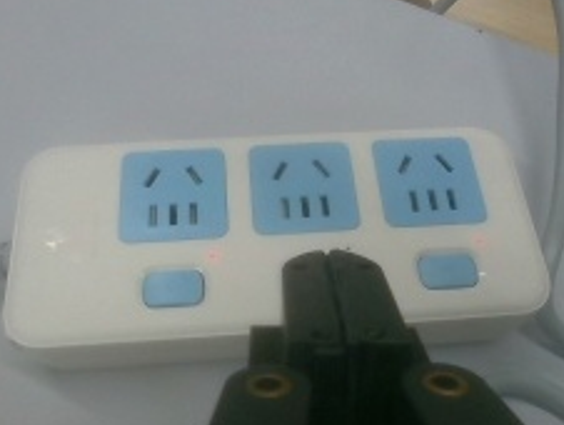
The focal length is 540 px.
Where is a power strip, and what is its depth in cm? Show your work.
Location: (163, 226)
Edges: (10, 260), (533, 232)
Span in pixels = √((533 − 10)² + (260 − 232)²) = 524 px
Actual span ≈ 16.4 cm
Depth = focal length × actual span / span in pixels = 540 × 16.4 / 524 = 16.9 cm
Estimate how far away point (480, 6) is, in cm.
29.0
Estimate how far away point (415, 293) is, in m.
0.164
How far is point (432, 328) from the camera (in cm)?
16.8
